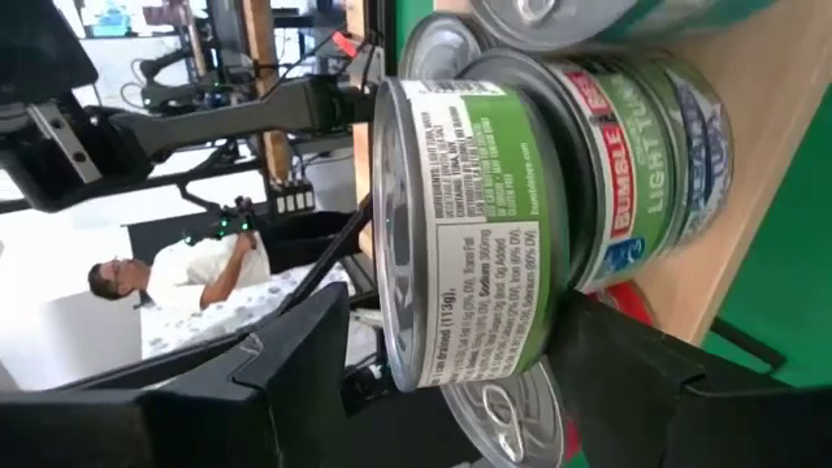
Prompt: Where in the image do you see a green-label tin, and how far from the camera (in metres)?
Response: (x=473, y=234), 0.089 m

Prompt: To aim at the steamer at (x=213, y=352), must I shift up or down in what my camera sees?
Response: Not in view.

